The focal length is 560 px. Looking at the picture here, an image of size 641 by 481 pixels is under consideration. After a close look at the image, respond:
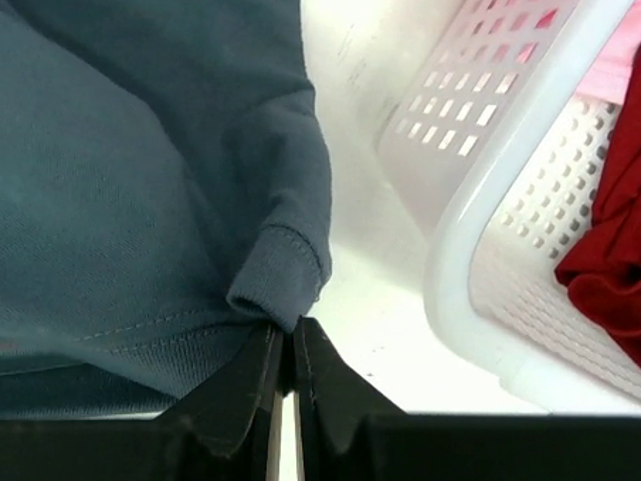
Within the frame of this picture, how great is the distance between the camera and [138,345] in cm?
16.7

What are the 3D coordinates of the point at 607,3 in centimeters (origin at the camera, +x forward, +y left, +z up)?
(13.7, -6.8, 5.6)

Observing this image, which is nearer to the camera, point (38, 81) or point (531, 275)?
point (38, 81)

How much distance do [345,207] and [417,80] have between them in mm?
63

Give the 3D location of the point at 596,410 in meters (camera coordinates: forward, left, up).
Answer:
(0.214, -0.103, -0.064)

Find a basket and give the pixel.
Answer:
(505, 193)

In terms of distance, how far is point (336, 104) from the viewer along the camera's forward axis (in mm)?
234

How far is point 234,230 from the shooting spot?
0.188 metres

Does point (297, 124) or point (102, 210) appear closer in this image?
point (102, 210)

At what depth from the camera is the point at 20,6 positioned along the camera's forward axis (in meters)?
0.173

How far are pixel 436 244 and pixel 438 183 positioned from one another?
0.118 ft

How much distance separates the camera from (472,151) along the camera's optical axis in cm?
16.8

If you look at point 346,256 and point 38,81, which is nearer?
point 38,81

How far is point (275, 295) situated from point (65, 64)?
0.339ft

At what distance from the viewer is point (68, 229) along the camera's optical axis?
0.552 feet

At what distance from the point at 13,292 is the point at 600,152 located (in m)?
0.291

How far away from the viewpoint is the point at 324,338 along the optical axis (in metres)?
0.123

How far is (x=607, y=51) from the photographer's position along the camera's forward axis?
0.903 feet
